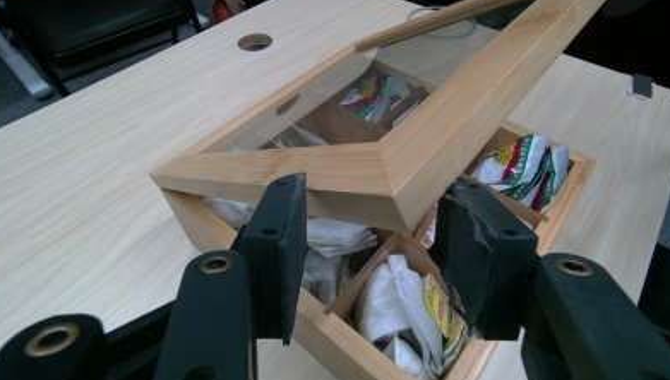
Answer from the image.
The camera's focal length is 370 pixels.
Check: the surface at [633, 240] nearer than 20 centimetres to camera? Answer yes or no. No.
Estimate how far the surface at [355, 173] lies from the surface at [633, 240] in the physical scene. In cm, please. My estimate is 33.2 centimetres.
Please identify which of the surface at [355, 173] and the surface at [655, 199] is nearest the camera. The surface at [355, 173] is in front.
Depth-wise, which is further back, the surface at [69, 307] or the surface at [653, 218]? The surface at [653, 218], I'd say.
The surface at [79, 276] is how far from the camera (cm)? The surface at [79, 276] sits about 30.2 centimetres away.
